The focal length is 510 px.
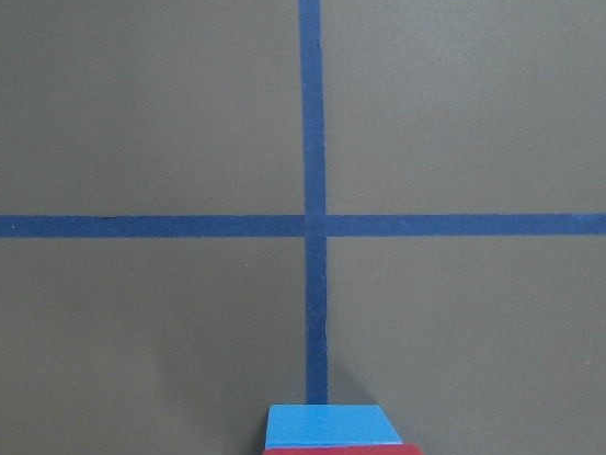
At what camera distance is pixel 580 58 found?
9.54 inches

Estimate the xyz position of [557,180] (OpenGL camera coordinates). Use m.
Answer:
(0.119, 0.022, -0.238)

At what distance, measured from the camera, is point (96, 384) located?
22.8 cm

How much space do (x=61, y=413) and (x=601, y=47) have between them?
0.30 metres

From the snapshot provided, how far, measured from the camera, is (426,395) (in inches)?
9.08

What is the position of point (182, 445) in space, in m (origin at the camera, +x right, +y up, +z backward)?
(-0.054, -0.098, -0.227)

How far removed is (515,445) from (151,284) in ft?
0.60

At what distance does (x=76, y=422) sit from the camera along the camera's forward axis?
22.6 cm

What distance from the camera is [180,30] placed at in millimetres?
238

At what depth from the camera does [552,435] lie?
0.23m

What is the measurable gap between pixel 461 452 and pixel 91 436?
0.551 ft

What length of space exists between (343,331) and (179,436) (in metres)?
0.09

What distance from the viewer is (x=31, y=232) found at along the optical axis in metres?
0.23

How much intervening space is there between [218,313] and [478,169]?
137 mm

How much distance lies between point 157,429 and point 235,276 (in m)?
0.08

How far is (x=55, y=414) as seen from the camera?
22.6 centimetres

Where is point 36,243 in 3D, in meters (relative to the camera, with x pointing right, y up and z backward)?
(-0.120, -0.007, -0.231)

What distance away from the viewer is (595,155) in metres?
0.24
